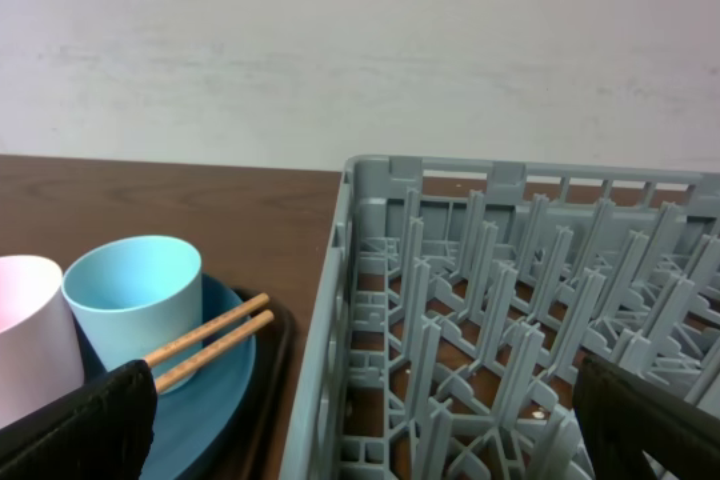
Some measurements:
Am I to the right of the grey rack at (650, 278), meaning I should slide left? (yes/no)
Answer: no
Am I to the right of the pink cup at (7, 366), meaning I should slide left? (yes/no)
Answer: yes
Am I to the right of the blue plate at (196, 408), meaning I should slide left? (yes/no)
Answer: yes
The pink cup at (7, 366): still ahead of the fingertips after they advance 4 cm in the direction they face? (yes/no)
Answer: yes
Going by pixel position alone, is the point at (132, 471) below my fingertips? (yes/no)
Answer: Yes.
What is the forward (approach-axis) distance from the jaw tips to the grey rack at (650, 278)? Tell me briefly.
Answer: Approximately 27.3 cm.
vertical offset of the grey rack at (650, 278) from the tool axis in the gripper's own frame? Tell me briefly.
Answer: You'd move 12.6 cm down.
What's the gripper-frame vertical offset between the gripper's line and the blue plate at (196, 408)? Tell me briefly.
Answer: 14.1 cm down.
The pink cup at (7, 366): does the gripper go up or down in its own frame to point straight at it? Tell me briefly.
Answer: Shift down.
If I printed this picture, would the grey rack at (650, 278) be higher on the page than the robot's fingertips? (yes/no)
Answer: Yes.
